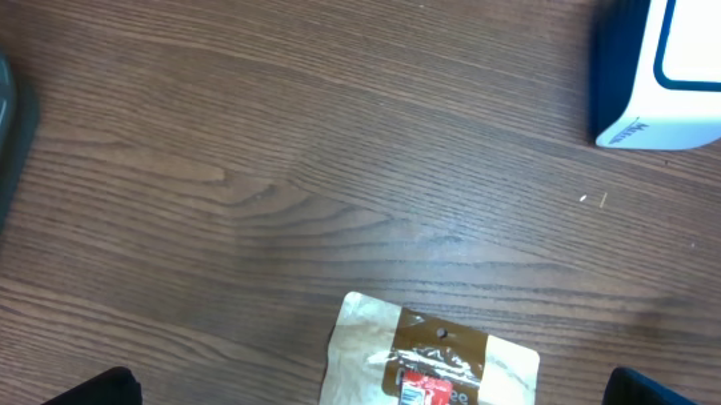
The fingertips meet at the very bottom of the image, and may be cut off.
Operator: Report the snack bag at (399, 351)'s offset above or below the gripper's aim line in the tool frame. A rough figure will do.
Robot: Down: 14 cm.
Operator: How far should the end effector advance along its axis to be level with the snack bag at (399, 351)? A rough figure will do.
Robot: About 18 cm.
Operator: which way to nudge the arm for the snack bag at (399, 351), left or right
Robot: Right.
